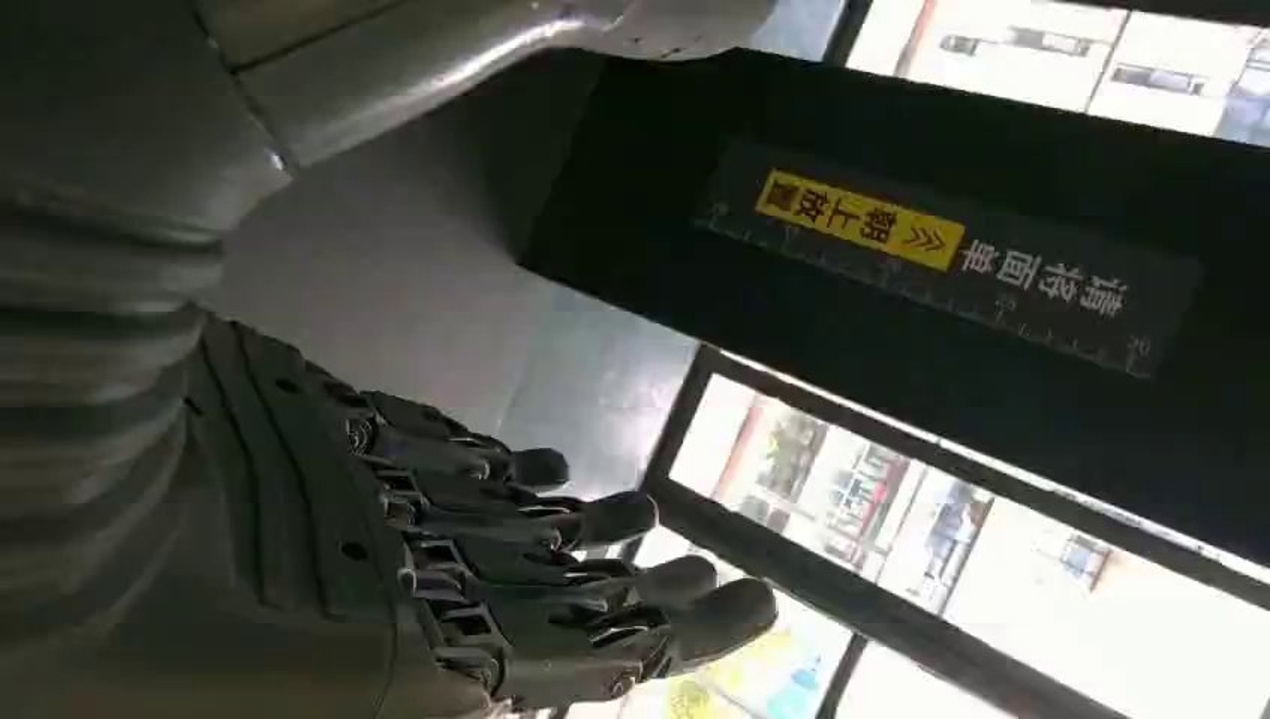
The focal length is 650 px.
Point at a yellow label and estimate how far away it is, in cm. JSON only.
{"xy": [857, 217], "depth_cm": 30.6}
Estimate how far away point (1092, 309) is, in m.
0.261
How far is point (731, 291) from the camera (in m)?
0.328
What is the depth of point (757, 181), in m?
0.330
